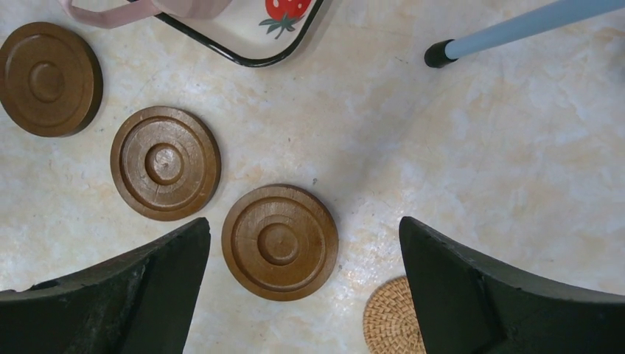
From the viewpoint of this shot, is pixel [519, 115] under 5.9 in away? Write 1 for yes and 0 for no.
=> 0
Please tell me the depth of pixel [399, 49] as seen from the camera.
=> around 10.6 in
Say whether pixel [167, 245] sits closer to the lens than pixel [322, 205] does. Write 1 for yes and 0 for no.
=> 1
Tell me the distance between the camera and pixel [268, 147].
=> around 11.6 in
Distance of pixel [322, 205] relative to pixel [167, 245]?
=> around 7.5 in
